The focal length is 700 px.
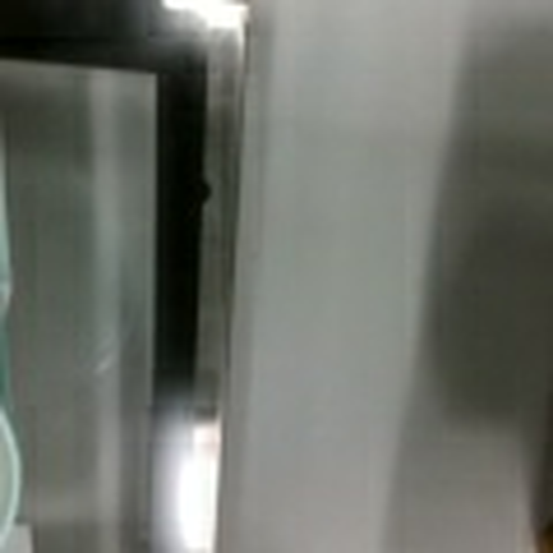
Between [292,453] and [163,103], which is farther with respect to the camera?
[292,453]

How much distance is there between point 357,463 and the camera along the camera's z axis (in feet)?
1.195

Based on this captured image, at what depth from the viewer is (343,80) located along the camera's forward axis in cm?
29.1

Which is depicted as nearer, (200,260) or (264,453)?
(200,260)

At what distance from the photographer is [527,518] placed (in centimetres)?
39.0

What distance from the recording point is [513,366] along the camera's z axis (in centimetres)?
35.3

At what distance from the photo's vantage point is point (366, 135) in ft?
0.987

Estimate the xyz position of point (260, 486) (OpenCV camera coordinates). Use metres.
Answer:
(-0.020, 0.097, 0.362)

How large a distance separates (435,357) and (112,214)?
0.550ft

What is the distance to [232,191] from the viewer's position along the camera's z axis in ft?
0.814

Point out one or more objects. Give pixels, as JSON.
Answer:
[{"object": "glass door", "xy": [94, 288]}]

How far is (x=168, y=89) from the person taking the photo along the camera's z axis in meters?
0.237

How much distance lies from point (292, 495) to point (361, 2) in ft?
0.785

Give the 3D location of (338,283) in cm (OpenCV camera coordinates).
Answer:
(1.9, -0.7, 32.5)

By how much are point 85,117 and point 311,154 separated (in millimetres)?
93

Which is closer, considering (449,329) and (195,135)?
(195,135)

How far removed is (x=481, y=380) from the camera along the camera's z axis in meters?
0.354
